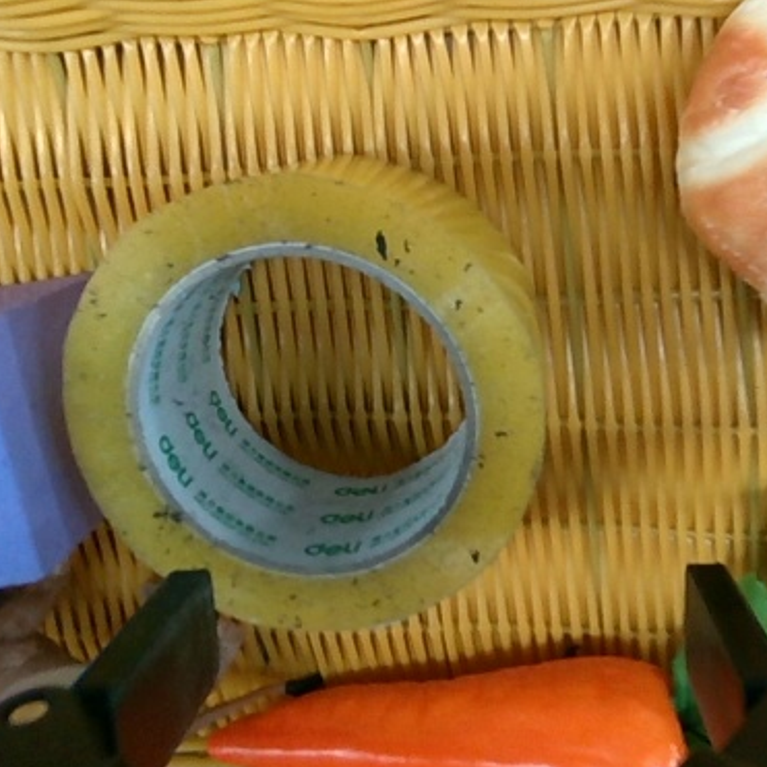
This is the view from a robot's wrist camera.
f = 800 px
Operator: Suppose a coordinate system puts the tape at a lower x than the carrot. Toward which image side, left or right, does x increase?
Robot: right
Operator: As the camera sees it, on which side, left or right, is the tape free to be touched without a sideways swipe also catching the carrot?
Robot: left
